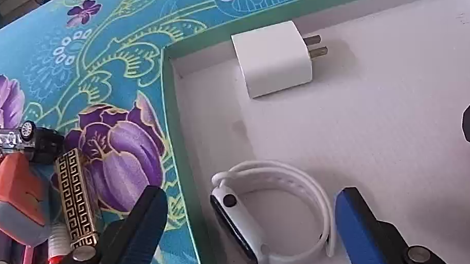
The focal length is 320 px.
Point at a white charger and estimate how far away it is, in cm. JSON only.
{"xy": [274, 65], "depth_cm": 18.2}
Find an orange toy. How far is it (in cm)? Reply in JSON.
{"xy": [17, 200], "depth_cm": 12.8}
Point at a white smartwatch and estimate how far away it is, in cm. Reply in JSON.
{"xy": [274, 215], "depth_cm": 15.4}
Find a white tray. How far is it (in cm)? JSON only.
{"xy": [397, 115], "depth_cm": 17.5}
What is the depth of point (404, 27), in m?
0.217
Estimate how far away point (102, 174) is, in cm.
18.8
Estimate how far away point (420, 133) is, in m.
0.165
